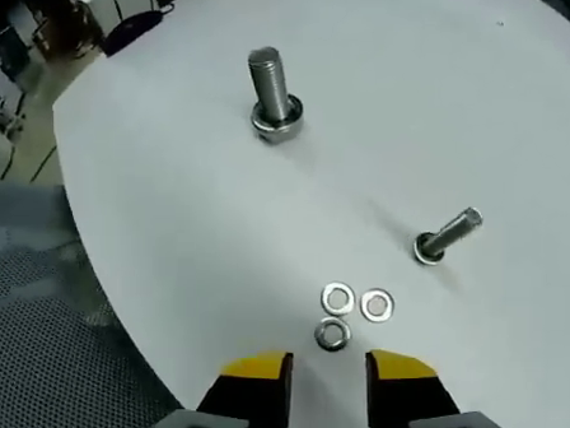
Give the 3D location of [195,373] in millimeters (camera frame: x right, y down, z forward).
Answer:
(-59, 96, 139)

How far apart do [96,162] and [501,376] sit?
1.261ft

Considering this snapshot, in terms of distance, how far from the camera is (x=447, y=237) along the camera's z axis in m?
0.112

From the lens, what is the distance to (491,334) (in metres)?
0.119

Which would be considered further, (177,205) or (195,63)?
(195,63)

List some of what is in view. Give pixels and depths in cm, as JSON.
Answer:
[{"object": "stud", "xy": [270, 94], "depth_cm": 15.5}, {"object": "small bolt", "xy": [447, 236], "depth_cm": 11.2}]

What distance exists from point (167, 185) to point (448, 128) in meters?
0.223

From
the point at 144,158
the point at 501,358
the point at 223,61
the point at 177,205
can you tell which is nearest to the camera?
the point at 501,358

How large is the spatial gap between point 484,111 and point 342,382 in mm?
245

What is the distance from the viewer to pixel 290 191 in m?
0.174

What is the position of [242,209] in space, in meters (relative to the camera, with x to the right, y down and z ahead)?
(-0.028, -0.003, 0.174)

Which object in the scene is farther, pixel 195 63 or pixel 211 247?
pixel 195 63

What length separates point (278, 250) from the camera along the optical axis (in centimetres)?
16.1

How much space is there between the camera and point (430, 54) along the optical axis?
215 millimetres

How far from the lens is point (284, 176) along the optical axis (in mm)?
179

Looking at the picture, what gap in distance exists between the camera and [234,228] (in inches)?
6.70

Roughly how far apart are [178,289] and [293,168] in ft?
0.361

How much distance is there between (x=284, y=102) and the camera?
0.544 feet
